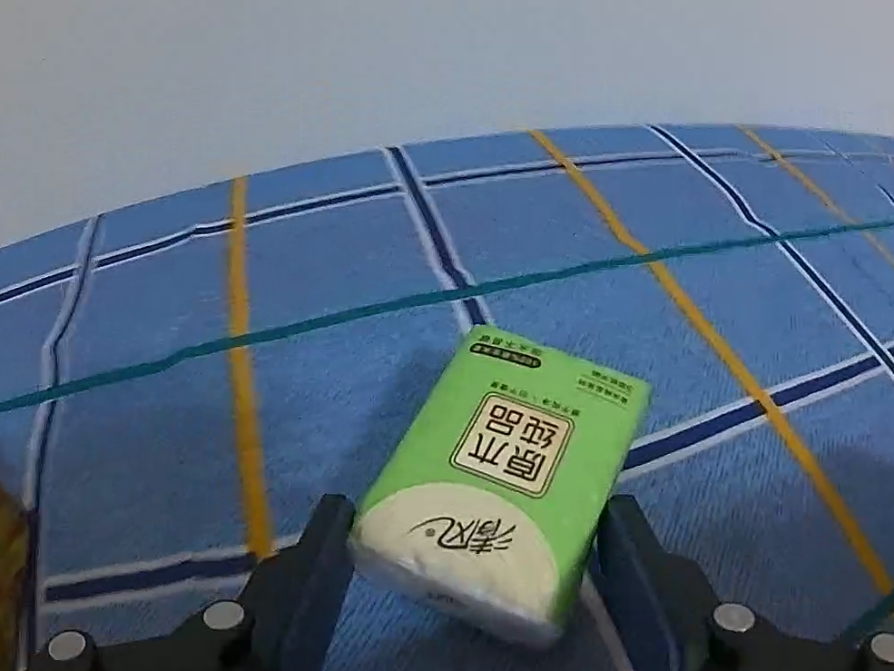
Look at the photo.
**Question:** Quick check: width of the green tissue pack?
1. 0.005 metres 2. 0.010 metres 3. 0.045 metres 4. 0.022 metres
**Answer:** 3

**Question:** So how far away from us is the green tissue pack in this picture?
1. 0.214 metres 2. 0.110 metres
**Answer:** 2

